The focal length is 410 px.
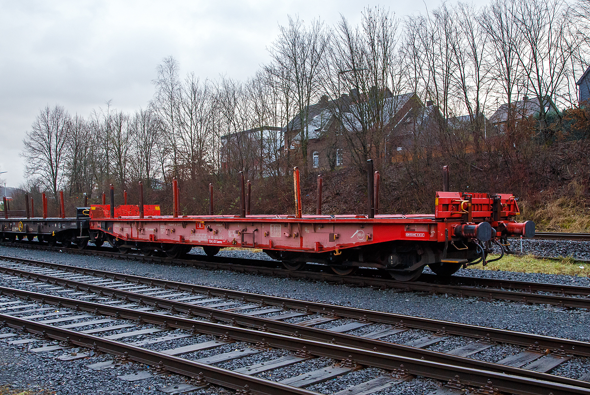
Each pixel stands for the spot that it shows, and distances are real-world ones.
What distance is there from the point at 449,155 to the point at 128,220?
47.6 feet

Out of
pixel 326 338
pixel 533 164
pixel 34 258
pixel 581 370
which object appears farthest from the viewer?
pixel 533 164

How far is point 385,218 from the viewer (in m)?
8.57

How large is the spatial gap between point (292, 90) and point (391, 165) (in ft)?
31.6

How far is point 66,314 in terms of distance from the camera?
696 cm

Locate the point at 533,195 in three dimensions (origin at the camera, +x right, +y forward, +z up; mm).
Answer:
(9919, 17234, 72)

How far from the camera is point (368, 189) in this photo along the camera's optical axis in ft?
28.3

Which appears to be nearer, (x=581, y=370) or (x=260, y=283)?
(x=581, y=370)

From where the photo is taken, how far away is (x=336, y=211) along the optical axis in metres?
24.4

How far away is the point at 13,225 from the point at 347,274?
58.2ft

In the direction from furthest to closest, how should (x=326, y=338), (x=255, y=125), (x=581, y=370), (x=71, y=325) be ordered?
(x=255, y=125), (x=71, y=325), (x=326, y=338), (x=581, y=370)

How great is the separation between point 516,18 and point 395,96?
6.56 meters

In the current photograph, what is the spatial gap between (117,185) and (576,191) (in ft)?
117

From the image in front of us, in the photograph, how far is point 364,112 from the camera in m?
23.3

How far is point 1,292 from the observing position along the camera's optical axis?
8.59 meters

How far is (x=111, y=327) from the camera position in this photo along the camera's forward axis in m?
6.05

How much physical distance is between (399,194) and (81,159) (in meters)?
36.8

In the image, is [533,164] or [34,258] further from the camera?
[533,164]

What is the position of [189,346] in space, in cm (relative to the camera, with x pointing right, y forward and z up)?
(-131, 513, -184)

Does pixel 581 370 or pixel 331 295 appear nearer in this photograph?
pixel 581 370

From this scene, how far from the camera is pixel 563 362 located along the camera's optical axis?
4.37 meters

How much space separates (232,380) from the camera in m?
3.94

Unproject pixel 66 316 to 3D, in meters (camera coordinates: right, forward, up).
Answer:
(-3.75, 6.81, -1.96)
